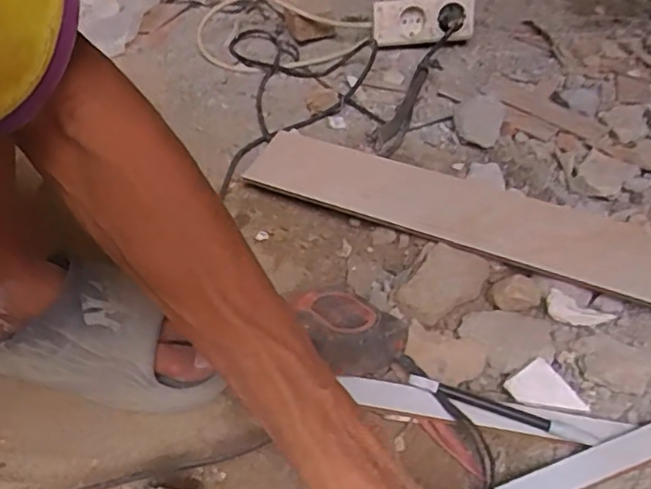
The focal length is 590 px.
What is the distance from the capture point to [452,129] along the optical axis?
730mm

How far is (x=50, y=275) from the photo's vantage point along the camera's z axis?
446 millimetres

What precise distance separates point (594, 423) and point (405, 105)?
0.416 metres

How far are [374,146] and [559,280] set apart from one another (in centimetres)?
26.9

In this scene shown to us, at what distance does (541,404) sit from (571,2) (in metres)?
0.740

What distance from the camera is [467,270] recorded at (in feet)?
1.882

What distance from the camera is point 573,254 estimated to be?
580mm

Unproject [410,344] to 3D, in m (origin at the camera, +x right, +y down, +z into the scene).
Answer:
(0.071, 0.085, 0.510)

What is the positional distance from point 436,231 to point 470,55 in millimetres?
363

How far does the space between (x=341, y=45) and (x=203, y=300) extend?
26.38 inches

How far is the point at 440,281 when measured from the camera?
56.2 cm

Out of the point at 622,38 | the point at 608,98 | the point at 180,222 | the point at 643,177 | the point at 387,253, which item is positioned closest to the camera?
the point at 180,222

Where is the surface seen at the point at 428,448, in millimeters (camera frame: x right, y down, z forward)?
(81, 162, 474)

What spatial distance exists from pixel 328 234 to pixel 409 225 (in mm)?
86

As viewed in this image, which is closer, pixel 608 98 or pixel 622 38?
pixel 608 98

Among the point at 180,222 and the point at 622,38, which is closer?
the point at 180,222

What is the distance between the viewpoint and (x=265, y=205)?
0.661 metres

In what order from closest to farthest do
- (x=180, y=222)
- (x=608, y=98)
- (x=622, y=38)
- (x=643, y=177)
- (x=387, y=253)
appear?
(x=180, y=222)
(x=387, y=253)
(x=643, y=177)
(x=608, y=98)
(x=622, y=38)

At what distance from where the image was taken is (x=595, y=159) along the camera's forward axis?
70.9 centimetres

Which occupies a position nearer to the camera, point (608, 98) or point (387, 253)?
point (387, 253)

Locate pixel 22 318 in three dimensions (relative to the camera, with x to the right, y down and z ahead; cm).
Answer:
(-23.3, 5.6, 43.4)

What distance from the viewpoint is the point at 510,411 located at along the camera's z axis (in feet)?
1.572

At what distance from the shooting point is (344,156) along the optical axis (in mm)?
680
